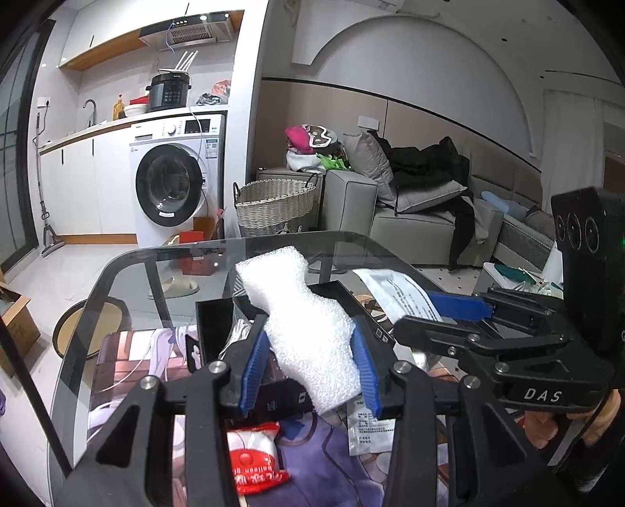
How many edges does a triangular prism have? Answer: Nine edges
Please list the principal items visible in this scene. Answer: The view includes a gripper, a piece of white foam, several packets, a glass-topped table, a woven basket, a sofa, cushions and kitchen fittings.
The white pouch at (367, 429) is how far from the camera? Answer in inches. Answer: 7.4
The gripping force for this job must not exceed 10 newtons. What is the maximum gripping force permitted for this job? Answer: The maximum permitted gripping force is 10 newtons.
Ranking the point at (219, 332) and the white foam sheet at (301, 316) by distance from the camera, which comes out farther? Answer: point at (219, 332)
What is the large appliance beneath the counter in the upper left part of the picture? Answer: It is a white front-loading washing machine with a dark round door.
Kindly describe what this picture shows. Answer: A black gripper with blue pads is positioned around a piece of white foam above a cluttered glass table, with a sofa and a kitchen area in the background.
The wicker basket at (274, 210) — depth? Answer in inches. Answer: 44.4
